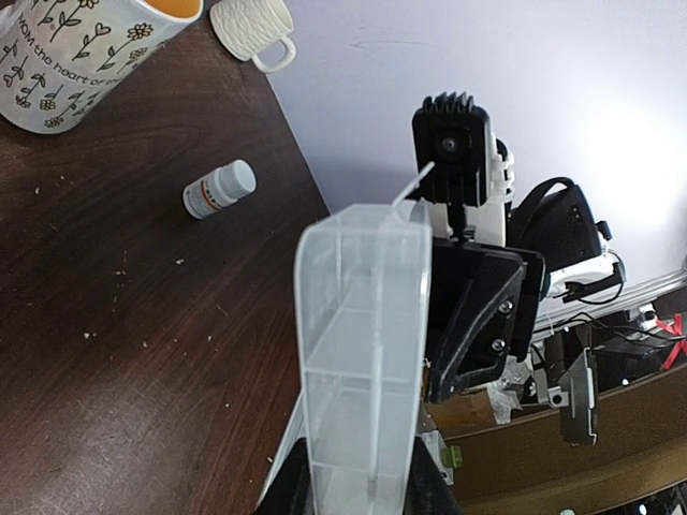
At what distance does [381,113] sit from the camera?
23.02 inches

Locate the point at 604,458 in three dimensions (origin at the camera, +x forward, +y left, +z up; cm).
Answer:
(200.9, -189.7, -143.6)

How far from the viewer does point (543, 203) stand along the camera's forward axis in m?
0.235

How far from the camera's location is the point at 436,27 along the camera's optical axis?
0.503m

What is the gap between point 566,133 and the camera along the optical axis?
541mm

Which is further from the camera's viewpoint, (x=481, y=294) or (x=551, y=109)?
(x=551, y=109)

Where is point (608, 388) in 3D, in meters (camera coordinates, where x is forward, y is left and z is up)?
(2.815, -2.507, -1.188)

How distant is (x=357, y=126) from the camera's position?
60.0 cm

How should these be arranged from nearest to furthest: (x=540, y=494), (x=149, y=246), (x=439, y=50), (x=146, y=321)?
(x=146, y=321), (x=149, y=246), (x=439, y=50), (x=540, y=494)

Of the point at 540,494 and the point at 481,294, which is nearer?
the point at 481,294

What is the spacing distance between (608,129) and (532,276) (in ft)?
1.860

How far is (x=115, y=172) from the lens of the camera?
0.215 meters

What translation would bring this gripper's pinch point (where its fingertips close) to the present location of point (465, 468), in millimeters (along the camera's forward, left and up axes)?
(2411, -898, -1552)

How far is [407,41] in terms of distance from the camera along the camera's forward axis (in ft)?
1.715

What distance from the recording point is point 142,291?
21.6 cm

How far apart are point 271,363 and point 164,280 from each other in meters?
0.137

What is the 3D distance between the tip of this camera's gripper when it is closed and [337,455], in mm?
32

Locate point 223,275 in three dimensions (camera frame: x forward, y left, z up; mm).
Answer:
(307, 115, -6)

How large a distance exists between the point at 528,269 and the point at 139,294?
0.241 meters

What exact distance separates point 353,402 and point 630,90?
747 mm

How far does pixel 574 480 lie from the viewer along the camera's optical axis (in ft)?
6.503

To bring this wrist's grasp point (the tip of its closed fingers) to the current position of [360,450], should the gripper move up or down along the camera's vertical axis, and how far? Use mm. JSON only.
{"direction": "up", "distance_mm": 18}

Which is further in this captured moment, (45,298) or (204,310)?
(204,310)

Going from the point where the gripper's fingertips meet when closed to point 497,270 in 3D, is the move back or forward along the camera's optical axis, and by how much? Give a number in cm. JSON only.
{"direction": "forward", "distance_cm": 6.7}

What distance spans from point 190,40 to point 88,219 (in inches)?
11.16

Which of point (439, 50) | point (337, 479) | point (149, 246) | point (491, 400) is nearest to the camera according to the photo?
point (337, 479)

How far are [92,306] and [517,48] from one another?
26.30 inches
